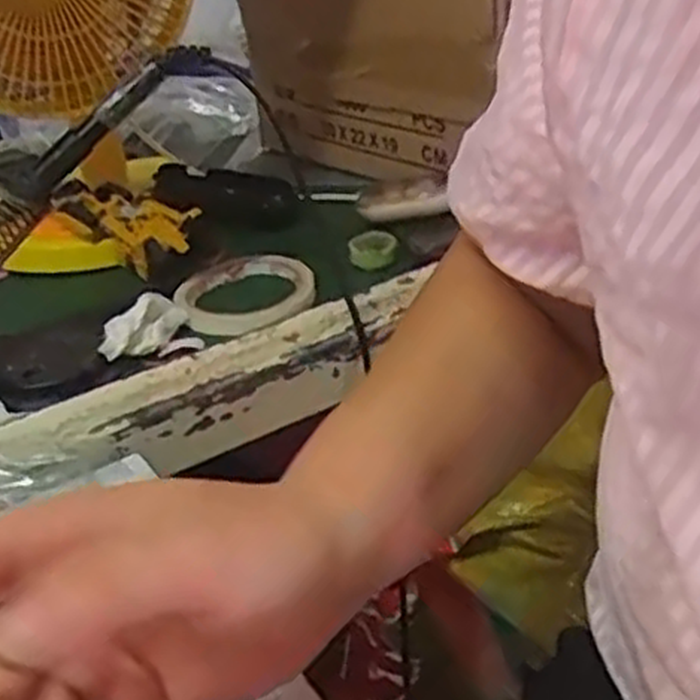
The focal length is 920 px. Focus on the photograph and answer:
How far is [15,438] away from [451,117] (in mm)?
409

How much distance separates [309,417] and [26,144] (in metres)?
0.564

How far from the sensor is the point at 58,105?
2.150 feet

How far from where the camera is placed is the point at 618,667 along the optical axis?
38.0 centimetres

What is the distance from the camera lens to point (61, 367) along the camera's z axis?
1.779 ft

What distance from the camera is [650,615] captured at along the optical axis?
25.8 cm

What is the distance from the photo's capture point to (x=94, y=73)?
2.164 feet

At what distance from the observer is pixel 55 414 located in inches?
20.16

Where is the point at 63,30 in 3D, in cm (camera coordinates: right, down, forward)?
(-20.0, -22.3, 63.9)

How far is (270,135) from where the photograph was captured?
2.973 ft

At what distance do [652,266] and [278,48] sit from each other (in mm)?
652

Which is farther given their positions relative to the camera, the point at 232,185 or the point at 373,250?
the point at 232,185

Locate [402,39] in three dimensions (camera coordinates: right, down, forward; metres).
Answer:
(0.040, -0.240, 0.714)

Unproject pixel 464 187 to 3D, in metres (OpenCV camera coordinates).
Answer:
(0.043, -0.061, 0.347)

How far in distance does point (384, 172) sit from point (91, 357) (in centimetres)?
34.1

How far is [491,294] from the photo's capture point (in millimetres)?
397

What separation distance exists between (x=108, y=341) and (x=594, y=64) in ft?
1.268

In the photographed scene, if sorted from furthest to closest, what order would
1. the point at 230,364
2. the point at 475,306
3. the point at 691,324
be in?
1. the point at 230,364
2. the point at 475,306
3. the point at 691,324

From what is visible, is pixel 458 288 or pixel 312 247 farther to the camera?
pixel 312 247

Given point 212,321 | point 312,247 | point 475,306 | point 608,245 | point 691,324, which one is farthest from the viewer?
point 312,247

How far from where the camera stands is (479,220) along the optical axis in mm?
341

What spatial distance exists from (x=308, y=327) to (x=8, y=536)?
1.124ft

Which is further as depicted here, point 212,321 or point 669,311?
point 212,321
